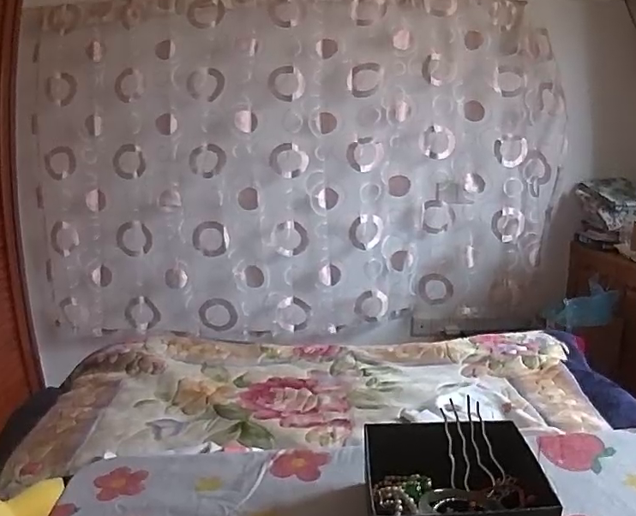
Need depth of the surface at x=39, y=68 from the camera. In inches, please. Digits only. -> 77
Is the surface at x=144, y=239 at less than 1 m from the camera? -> No
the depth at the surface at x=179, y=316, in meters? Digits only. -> 2.18
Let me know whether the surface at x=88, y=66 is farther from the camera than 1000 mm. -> Yes
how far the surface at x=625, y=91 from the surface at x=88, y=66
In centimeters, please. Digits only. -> 237
